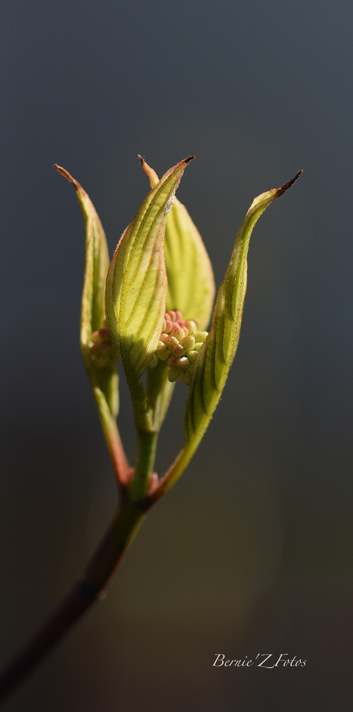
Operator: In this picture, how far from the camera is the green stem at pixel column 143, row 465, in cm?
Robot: Approximately 8.3 centimetres.
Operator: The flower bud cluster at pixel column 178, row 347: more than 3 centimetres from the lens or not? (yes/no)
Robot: yes
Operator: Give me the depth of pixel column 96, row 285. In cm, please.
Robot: I'd estimate 8.9 centimetres.
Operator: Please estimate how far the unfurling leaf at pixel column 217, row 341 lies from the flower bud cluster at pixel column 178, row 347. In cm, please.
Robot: roughly 0.5 centimetres
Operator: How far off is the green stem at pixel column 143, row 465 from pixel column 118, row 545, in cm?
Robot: Around 0.9 centimetres.
